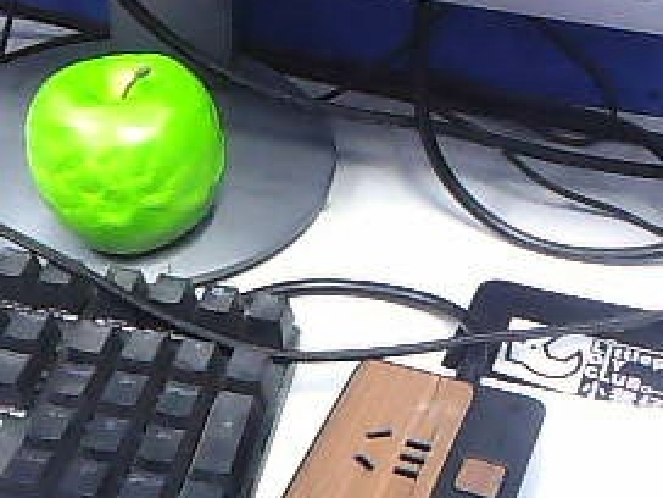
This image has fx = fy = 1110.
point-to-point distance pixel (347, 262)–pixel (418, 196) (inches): 2.4
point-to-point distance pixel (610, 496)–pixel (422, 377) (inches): 3.0
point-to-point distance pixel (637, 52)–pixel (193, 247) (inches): 10.2
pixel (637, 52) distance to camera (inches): 22.7
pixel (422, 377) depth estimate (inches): 15.4
